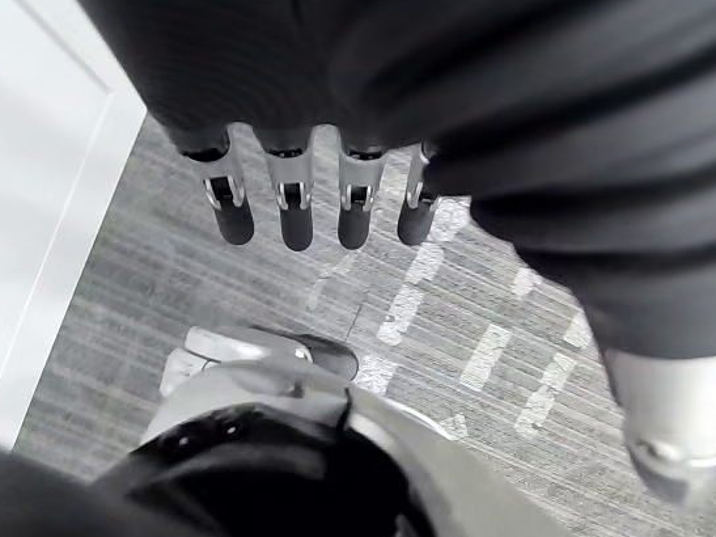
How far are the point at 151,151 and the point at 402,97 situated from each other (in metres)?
0.671

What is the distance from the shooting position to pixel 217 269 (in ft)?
2.029

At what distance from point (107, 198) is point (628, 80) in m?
0.804

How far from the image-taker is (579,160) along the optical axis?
2.84 inches

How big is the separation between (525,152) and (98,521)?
104 millimetres

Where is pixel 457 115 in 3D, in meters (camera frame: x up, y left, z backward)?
(0.027, -0.017, -0.073)

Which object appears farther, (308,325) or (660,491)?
(308,325)

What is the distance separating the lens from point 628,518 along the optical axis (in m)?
0.668

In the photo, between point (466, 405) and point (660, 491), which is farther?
point (466, 405)

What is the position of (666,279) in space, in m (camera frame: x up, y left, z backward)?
(-0.002, -0.056, -0.073)

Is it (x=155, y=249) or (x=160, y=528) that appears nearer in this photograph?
(x=160, y=528)

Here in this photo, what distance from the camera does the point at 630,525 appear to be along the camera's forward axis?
668mm

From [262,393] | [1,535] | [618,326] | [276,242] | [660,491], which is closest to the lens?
[1,535]

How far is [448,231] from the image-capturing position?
2.132ft

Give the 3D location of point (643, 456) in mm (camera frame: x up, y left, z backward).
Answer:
(-51, -78, -107)

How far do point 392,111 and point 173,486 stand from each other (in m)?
0.105

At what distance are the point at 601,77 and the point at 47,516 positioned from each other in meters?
0.120

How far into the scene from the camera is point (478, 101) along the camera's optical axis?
0.221 feet

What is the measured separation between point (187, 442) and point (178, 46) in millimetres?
108

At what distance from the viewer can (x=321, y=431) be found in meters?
0.133

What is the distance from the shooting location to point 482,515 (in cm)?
10.1

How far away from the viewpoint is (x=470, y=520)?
9.7 centimetres

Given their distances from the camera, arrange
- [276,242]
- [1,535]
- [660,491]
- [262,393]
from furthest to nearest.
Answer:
[276,242], [262,393], [660,491], [1,535]
